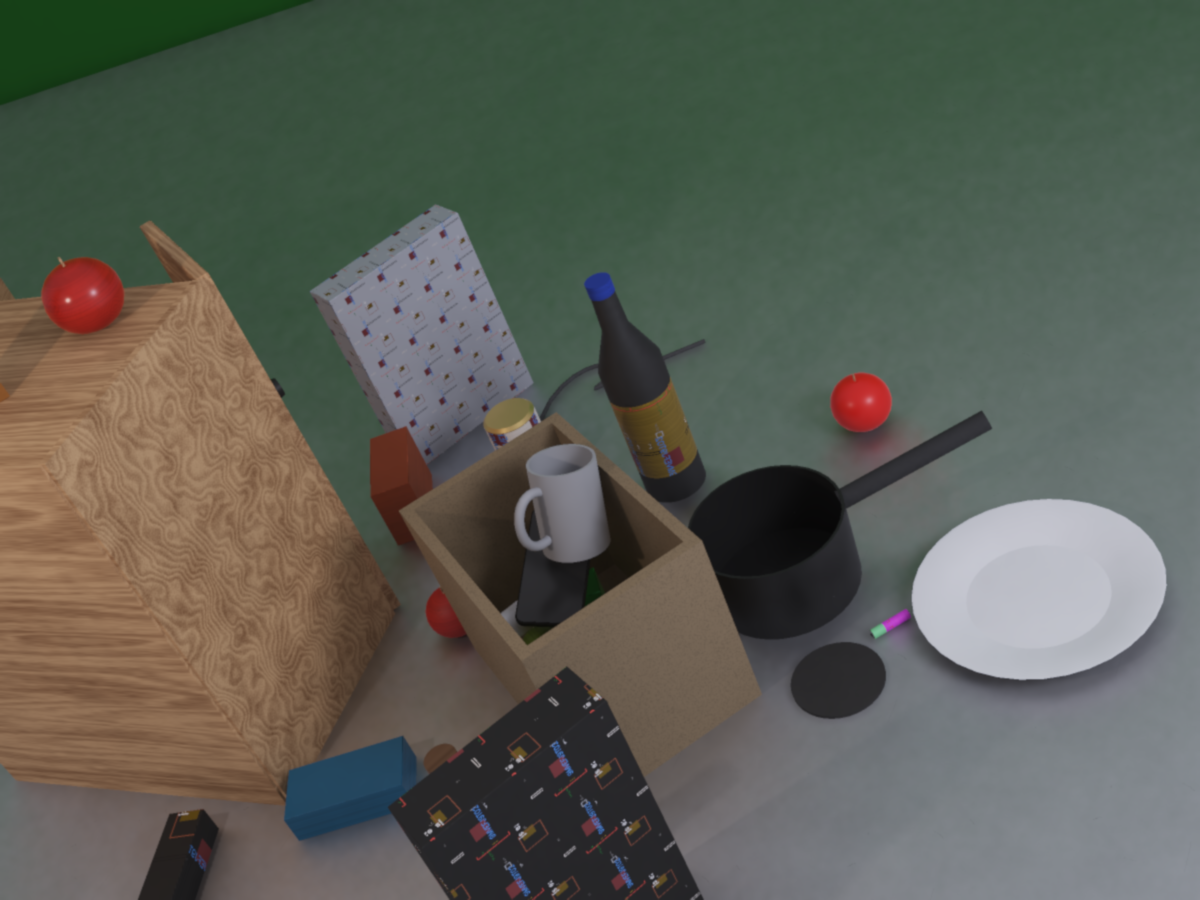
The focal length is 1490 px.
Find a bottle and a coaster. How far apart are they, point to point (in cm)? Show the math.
Bottle: pixel (644, 400), depth ≈ 168.5 cm
Coaster: pixel (838, 680), depth ≈ 148.1 cm
Gap in the image plane ≈ 34.1 cm
Depth gap = 168.5 - 148.1 = 20.4 cm
Total distance = √(gap in the image plane² + depth gap²) = √(34.1² + 20.4²) = 39.7 cm
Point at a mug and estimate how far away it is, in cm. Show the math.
Position in the image: (565, 504)
Edge pixels: (547, 448), (567, 562)
Apparent size = √((567 - 547)² + (562 - 448)²) = 116 px
Real size ≈ 12.0 cm
Depth = focal length × real size / apparent size = 1490 × 12.0 / 116 = 154.1 cm
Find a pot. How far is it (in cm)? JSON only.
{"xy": [793, 528], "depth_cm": 166.9}
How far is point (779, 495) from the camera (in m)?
1.64
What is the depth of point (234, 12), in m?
3.71
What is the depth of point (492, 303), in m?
1.98
